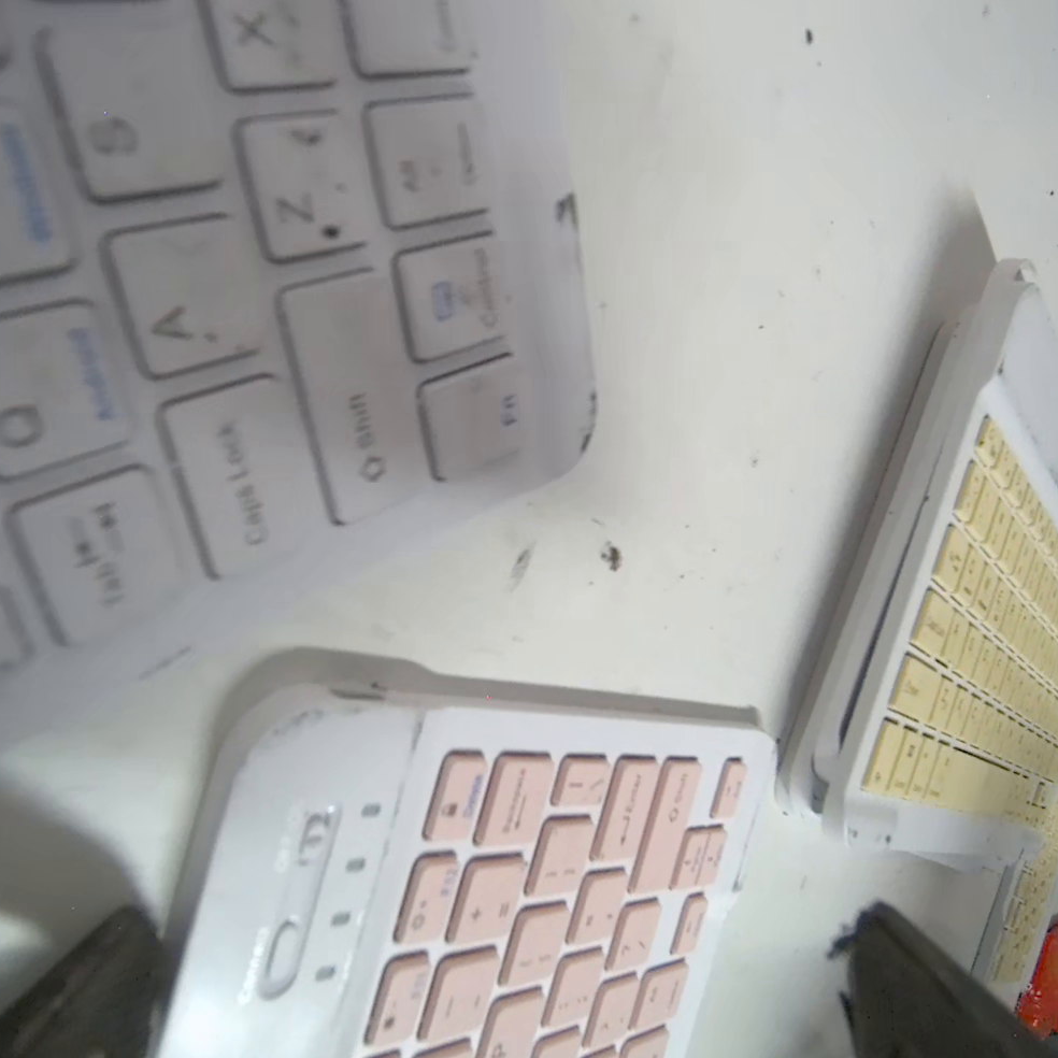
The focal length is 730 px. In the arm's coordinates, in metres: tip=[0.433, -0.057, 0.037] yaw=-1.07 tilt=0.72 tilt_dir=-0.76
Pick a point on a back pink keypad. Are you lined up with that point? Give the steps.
Back pink keypad: pixel (546, 911)
Going straight down, the gripper lands at: (406, 848)
Gap right in the image ~ 0.031 m
Gap up in the image ~ -0.028 m
Image right, in the arm's axes = (cos(yaw), sin(yaw)) = (cos(-1.07), sin(-1.07)) = (0.480, -0.877)
Image up, in the arm's axes = (-sin(yaw), cos(yaw)) = (0.877, 0.480)
Move = gap right * image right + gap up * image up = 0.031 * (0.480, -0.877) + (-0.028) * (0.877, 0.480) = (-0.010, -0.041) m
Target = tip + move = (0.433, -0.057) + (-0.010, -0.041) = (0.423, -0.098) m
Length of the move = sqrt((-0.010)**2 + (-0.041)**2) = 0.042 m
Lined up (within 0.02 m)? 0.042 >= 0.02, so no
